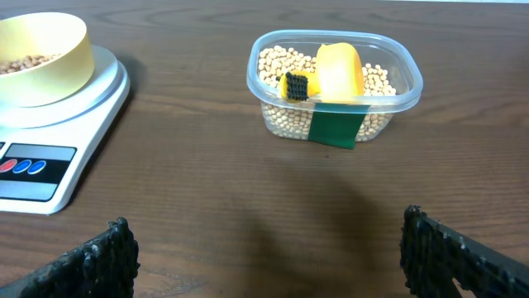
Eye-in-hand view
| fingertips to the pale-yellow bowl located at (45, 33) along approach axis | 25.3 cm |
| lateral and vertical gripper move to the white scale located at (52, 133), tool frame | left by 20.9 cm, then down by 2.5 cm |
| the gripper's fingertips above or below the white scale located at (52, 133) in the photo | below |
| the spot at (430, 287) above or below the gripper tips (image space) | below |
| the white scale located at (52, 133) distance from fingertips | 27.1 cm |
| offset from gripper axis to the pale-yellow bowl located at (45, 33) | left by 24.7 cm, then up by 6.4 cm |
